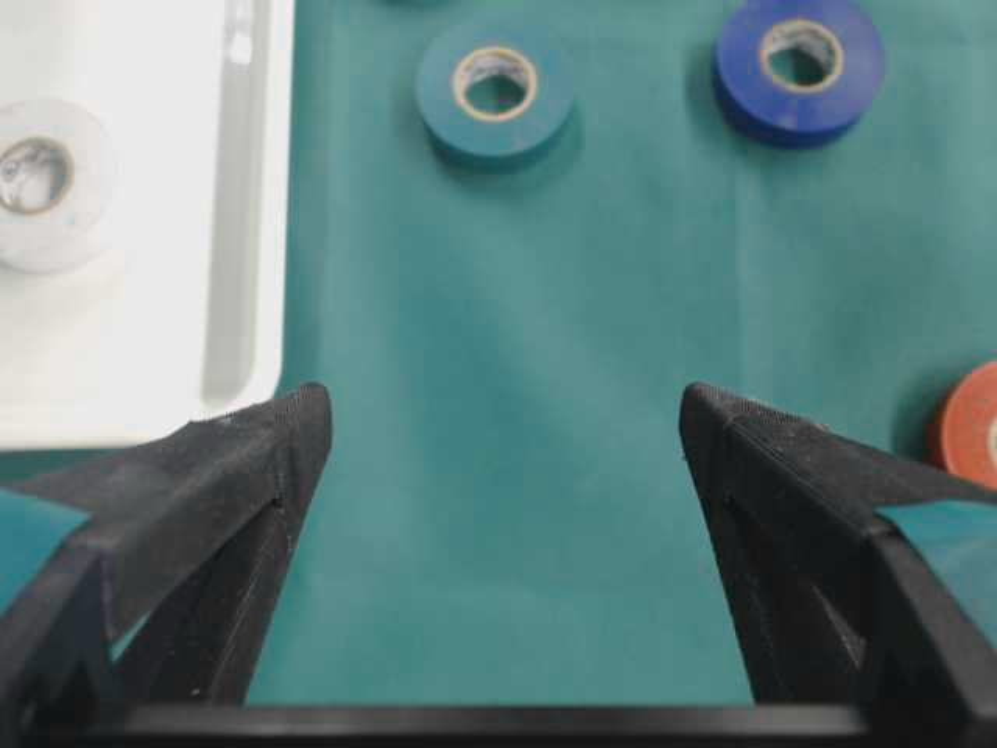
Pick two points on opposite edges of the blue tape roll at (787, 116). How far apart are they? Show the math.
Real size ≈ 7.6 cm
Opposite edges: (715, 74), (884, 74)
Size in pixels = 884 - 715 = 169 px
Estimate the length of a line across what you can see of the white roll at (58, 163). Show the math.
Real size ≈ 7.7 cm
Opposite edges: (58, 100), (58, 270)
Size in pixels = 270 - 100 = 170 px
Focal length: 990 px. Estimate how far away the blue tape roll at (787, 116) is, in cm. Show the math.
Depth = focal length × real size / size in pixels = 990 × 7.6 / 169 = 44.5 cm
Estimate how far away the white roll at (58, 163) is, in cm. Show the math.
Depth = focal length × real size / size in pixels = 990 × 7.7 / 170 = 44.8 cm
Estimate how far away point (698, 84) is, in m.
0.465
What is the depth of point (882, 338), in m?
0.431
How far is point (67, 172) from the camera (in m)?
0.434
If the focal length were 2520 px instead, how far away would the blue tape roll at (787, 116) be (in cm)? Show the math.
Depth = focal length × real size / size in pixels = 2520 × 7.6 / 169 = 113.3 cm
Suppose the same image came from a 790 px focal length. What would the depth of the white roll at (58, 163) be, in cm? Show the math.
Depth = focal length × real size / size in pixels = 790 × 7.7 / 170 = 35.8 cm
